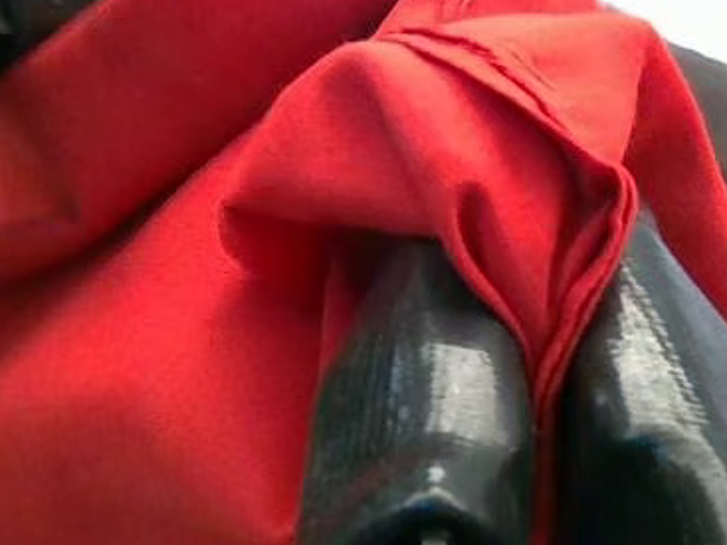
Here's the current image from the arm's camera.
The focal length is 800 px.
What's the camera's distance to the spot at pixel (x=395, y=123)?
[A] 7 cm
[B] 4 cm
[A]

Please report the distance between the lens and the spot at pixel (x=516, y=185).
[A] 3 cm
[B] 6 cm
[B]

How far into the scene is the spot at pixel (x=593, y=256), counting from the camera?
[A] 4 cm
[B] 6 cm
[B]

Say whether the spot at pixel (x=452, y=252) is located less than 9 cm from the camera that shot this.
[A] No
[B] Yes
[B]

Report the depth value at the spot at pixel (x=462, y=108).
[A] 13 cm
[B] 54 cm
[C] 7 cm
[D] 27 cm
[C]

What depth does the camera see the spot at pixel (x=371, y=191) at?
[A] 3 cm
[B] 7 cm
[B]

